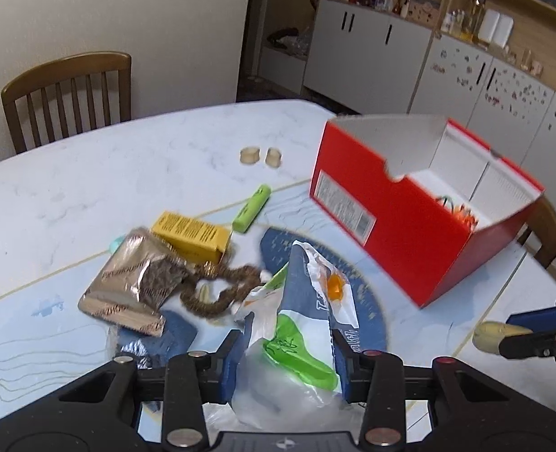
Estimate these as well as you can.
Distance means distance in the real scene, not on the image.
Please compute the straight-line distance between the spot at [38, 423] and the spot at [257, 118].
Roughly 62.7 centimeters
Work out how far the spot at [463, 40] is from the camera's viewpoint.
Roughly 161.0 centimeters
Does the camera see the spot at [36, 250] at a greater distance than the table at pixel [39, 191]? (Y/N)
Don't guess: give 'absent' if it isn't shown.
N
